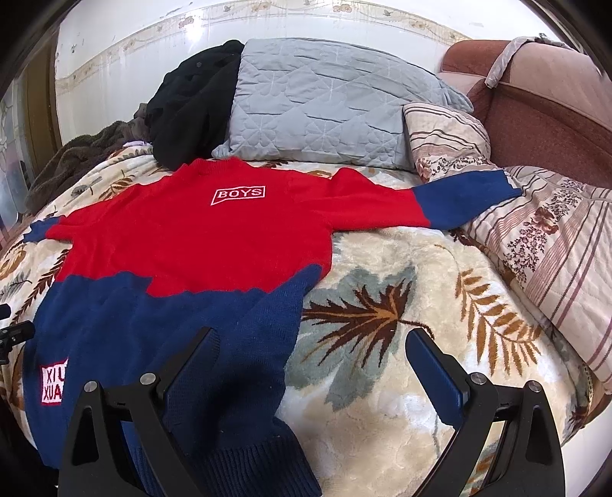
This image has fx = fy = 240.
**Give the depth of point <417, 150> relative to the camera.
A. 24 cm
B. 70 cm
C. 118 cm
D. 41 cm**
D.

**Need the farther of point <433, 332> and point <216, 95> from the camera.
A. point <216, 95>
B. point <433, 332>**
A.

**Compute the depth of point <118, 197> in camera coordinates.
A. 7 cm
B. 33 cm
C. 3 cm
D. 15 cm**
B.

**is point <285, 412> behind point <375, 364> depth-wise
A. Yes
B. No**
B.

